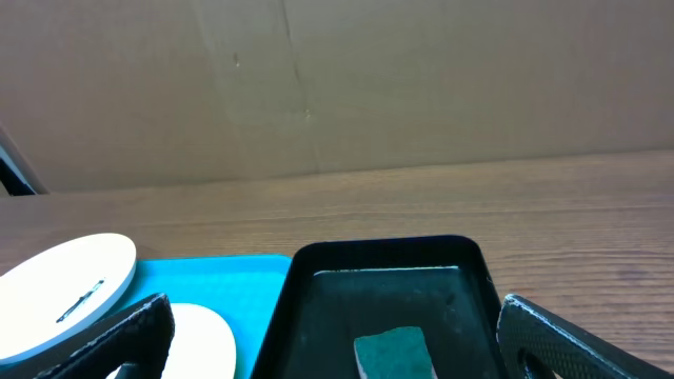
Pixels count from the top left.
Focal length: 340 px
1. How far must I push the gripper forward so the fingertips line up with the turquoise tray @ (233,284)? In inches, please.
9.4
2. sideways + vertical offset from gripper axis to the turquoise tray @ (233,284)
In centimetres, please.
11.7 left / 19.3 down
